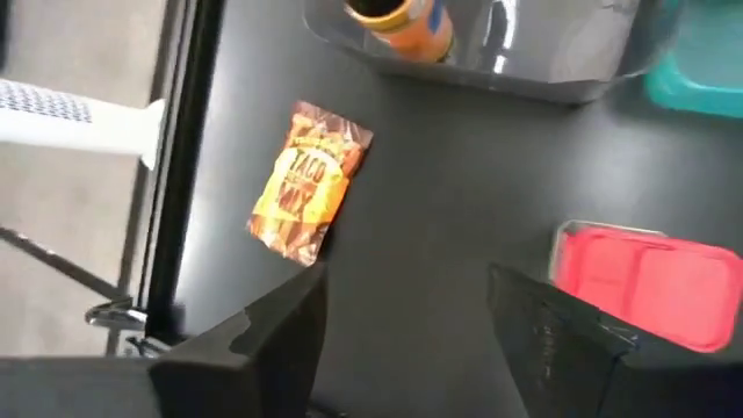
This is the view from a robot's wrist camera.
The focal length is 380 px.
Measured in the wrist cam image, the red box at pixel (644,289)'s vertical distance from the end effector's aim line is 3.7 centimetres down.
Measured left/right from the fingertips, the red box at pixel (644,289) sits 11.4 centimetres to the right.
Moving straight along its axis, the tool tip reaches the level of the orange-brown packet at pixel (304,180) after 20.1 centimetres.
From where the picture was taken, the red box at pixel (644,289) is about 17.2 centimetres away.
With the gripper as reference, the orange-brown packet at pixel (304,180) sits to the left.
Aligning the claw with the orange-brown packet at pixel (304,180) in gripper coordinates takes 6.8 centimetres to the left and 2.5 centimetres down.
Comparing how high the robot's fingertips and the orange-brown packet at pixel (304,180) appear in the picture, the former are lower.
